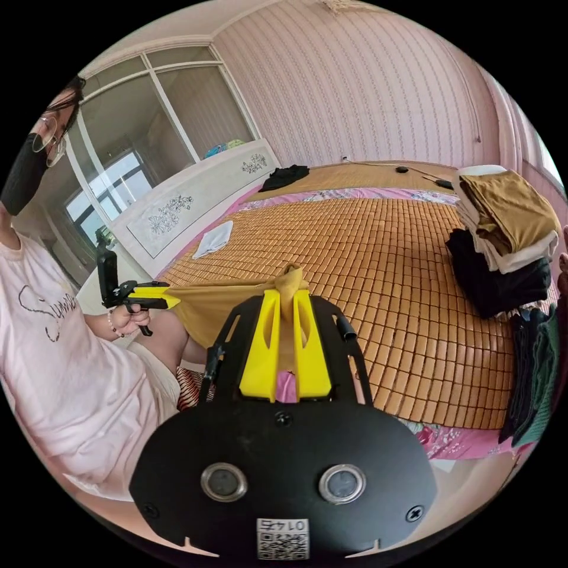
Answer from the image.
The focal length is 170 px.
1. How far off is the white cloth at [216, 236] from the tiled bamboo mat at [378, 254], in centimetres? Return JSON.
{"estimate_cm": 87.6}
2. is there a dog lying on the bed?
no, there's no dog on the bed.
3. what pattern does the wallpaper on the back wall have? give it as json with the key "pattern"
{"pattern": "vertical stripes"}
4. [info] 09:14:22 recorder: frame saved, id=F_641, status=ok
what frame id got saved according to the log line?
F_641
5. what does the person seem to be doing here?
folding clothes with hand-held grippers
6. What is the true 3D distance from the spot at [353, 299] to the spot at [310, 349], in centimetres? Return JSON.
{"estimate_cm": 31.8}
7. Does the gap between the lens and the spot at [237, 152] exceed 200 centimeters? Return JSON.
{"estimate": false}
